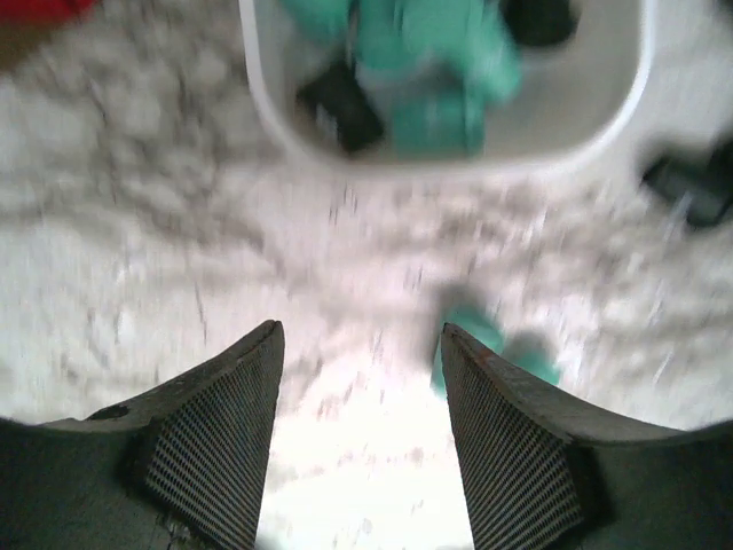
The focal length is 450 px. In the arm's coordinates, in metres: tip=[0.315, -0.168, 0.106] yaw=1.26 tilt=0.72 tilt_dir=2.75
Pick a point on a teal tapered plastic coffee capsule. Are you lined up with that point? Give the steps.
Teal tapered plastic coffee capsule: pixel (439, 123)
Going straight down, the gripper lands at: (342, 278)
Gap right in the picture ≈ 0.046 m
Gap up in the picture ≈ 0.079 m
Picture right, in the arm's axes = (cos(yaw), sin(yaw)) = (cos(1.26), sin(1.26)) = (0.306, 0.952)
Picture up, in the arm's axes = (-sin(yaw), cos(yaw)) = (-0.952, 0.306)
Move = gap right * picture right + gap up * picture up = 0.046 * (0.306, 0.952) + 0.079 * (-0.952, 0.306) = (-0.061, 0.068) m
New position = tip + move = (0.315, -0.168) + (-0.061, 0.068) = (0.254, -0.100) m
Distance to move = sqrt((-0.061)^2 + 0.068^2) = 0.091 m
Lined up (within 0.02 m)? 0.091 >= 0.02, so no
